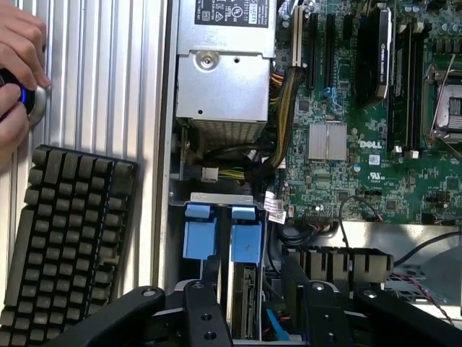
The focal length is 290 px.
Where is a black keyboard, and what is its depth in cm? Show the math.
Position in the image: (74, 222)
Endpoints: (15, 243), (118, 264)
Span in pixels = sqrt((118 - 15)^2 + (264 - 243)^2) = 105 px
Physical span ≈ 12.0 cm
Distance = focal length * physical span / span in pixels = 290 * 12.0 / 105 = 33.1 cm
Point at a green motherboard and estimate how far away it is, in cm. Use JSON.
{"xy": [397, 183], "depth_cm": 34.0}
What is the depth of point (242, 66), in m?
0.19
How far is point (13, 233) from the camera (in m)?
0.36
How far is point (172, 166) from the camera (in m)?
0.22
